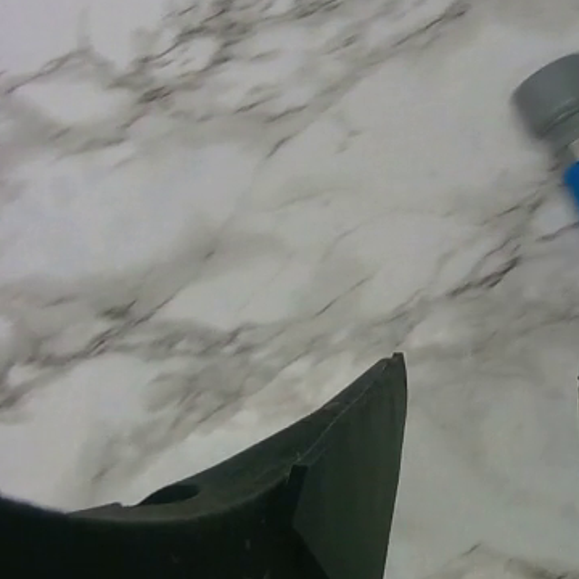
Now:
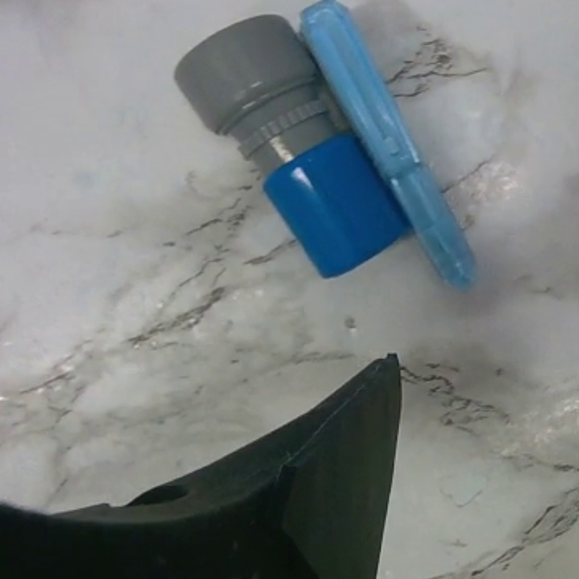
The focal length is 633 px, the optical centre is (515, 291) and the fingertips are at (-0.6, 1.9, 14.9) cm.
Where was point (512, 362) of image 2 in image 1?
out of view
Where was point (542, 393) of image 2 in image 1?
out of view
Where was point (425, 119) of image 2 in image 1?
out of view
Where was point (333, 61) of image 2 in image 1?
out of view
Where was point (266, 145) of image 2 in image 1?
[569, 146]
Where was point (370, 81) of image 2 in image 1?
out of view
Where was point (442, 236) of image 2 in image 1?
out of view
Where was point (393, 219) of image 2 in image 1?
out of view
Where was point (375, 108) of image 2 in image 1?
out of view
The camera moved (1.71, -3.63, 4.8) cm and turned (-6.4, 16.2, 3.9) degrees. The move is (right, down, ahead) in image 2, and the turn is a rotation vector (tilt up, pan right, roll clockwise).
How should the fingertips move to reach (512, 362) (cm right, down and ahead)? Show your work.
In image 1: out of view, so can't triangulate
Estimated depth ≈ 20.1 cm
Right of the camera = (x - centre x) × depth / focal length = (512 - 515) × 20.1 / 633 = -0.1 cm
Down from the camera = (y - centre y) × depth / focal length = (362 - 291) × 20.1 / 633 = 2.3 cm
Offset = (right, down, depth) - fingertips = (-0.1, 2.3, 20.1) - (-0.6, 1.9, 14.9) = (0.5, 0.4, 5.2) cm
Between the fingers? no
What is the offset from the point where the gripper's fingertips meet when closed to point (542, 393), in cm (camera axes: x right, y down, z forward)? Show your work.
In image 1: out of view, so can't triangulate
Estimated depth ≈ 20.3 cm
Right of the camera = (x - centre x) × depth / focal length = (542 - 515) × 20.3 / 633 = 0.9 cm
Down from the camera = (y - centre y) × depth / focal length = (393 - 291) × 20.3 / 633 = 3.3 cm
Offset = (right, down, depth) - fingertips = (0.9, 3.3, 20.3) - (-0.6, 1.9, 14.9) = (1.5, 1.4, 5.4) cm
Between the fingers? no
